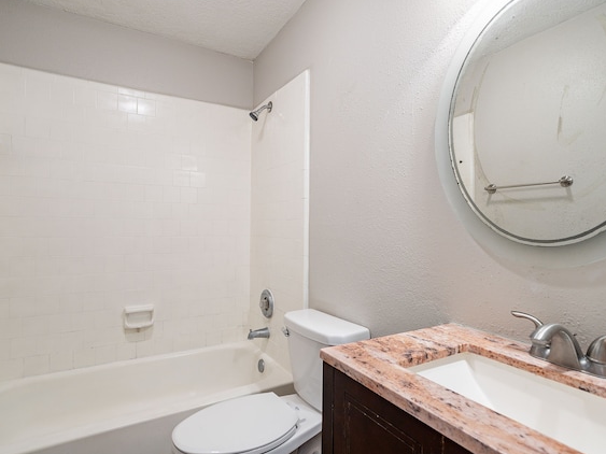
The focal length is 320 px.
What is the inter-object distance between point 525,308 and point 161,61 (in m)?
2.51

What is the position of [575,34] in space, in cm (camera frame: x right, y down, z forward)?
(66, -47, 78)

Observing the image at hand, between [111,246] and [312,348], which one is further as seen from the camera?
[111,246]

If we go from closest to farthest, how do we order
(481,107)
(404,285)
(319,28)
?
(481,107), (404,285), (319,28)

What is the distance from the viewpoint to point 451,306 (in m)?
1.03

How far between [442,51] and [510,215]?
60 centimetres

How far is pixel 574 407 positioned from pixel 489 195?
540 mm

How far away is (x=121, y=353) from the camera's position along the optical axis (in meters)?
2.11

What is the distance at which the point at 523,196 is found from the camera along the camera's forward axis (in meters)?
0.86

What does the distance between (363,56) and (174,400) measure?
2308 mm

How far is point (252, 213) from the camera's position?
251cm

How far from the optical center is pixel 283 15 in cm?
196

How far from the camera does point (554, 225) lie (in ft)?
2.61

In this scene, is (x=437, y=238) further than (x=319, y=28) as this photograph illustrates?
No

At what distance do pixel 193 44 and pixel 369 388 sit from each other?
2.52m

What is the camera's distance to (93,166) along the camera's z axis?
2041mm

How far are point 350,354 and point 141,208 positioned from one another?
6.24 feet

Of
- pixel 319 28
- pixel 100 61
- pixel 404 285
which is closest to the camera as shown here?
pixel 404 285

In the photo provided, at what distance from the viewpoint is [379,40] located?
1.32m

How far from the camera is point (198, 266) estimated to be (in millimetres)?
2356

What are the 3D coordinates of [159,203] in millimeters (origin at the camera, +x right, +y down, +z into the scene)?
(-1002, -162, 2219)

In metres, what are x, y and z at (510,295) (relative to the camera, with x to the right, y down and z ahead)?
(0.57, 0.19, 0.88)

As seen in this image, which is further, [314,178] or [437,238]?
[314,178]
